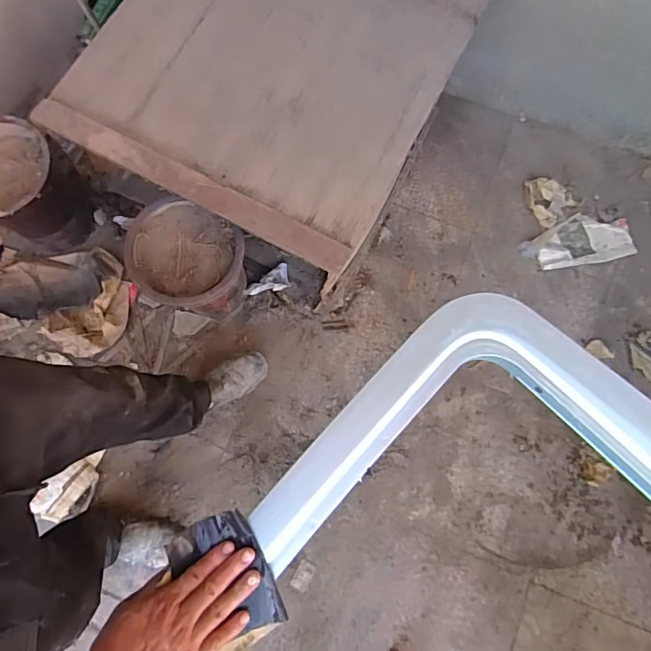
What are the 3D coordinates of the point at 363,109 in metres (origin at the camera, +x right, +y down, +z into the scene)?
(0.079, -0.452, 1.010)

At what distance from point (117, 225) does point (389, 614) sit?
122.7 centimetres

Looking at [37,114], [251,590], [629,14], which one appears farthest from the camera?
[629,14]

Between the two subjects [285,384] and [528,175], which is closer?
[285,384]

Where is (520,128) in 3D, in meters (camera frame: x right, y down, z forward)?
(0.585, -0.592, 1.472)

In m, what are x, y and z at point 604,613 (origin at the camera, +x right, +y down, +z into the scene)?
(0.666, 0.686, 1.215)

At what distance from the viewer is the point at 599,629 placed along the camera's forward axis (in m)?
1.207

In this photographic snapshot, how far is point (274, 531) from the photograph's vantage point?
23.65 inches

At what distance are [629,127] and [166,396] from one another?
1.419 m

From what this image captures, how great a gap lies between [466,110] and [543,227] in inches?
17.04

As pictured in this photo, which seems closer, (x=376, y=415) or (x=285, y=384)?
(x=376, y=415)

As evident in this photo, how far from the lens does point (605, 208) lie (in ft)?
4.719

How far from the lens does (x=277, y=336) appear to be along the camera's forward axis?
1.327 metres

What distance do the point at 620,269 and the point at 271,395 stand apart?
103.6cm

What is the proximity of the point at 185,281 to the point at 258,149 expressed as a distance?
0.326 meters

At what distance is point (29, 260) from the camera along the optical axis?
132.0 centimetres

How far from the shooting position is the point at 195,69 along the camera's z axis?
1.008 m

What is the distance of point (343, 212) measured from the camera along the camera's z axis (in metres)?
0.958

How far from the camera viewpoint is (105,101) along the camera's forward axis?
0.984 meters

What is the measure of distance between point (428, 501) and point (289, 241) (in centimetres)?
75.4

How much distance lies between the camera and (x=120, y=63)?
1.007 metres

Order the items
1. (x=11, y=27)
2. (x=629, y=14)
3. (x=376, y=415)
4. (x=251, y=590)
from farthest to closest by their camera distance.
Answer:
(x=11, y=27)
(x=629, y=14)
(x=376, y=415)
(x=251, y=590)
